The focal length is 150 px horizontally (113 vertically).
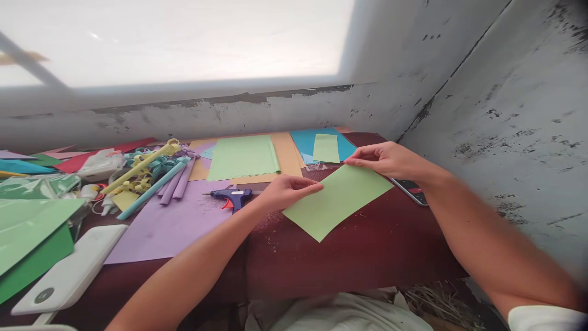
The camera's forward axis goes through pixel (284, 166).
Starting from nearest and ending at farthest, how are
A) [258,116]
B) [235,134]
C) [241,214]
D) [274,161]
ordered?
[241,214], [274,161], [258,116], [235,134]

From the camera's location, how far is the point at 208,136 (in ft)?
2.314

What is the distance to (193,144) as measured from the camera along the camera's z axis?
613mm

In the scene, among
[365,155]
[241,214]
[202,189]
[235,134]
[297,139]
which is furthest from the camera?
[235,134]

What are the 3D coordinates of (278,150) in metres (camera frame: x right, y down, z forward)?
(-0.023, -0.078, 0.525)

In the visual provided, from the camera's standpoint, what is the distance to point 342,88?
588 mm

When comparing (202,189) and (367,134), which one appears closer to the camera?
(202,189)

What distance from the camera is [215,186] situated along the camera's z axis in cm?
41.3

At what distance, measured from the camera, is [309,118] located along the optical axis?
0.684 meters

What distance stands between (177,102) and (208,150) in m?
0.270

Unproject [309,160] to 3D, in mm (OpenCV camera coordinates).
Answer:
(78, -28, 474)

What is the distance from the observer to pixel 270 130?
2.346ft

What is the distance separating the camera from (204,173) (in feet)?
1.494

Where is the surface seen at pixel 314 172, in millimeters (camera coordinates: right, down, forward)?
(87, 22, 435)

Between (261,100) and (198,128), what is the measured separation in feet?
1.083

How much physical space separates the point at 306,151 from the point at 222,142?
1.163 feet

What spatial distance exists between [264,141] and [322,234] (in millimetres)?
457

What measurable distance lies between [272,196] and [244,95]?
541mm

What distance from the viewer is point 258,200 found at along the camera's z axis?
0.852 feet

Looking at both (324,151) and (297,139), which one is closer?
(324,151)

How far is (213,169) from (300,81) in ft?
1.708

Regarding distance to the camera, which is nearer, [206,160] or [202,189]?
[202,189]

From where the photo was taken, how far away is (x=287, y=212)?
303 mm
